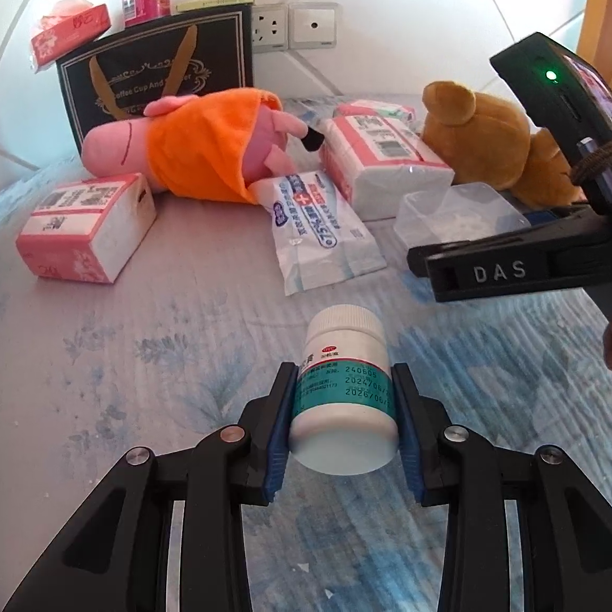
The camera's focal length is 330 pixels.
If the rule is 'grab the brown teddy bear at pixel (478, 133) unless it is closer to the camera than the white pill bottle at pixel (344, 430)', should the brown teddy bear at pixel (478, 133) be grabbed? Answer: Yes
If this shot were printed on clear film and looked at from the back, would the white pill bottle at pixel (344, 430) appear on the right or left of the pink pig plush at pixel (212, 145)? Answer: Left
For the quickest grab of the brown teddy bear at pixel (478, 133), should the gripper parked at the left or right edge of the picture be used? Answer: Right
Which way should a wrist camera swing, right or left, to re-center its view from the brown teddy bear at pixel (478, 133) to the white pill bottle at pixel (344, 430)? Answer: Left
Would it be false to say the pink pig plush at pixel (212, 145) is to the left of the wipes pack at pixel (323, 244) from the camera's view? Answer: No
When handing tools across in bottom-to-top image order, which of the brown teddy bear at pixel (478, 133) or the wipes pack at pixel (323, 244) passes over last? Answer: The brown teddy bear
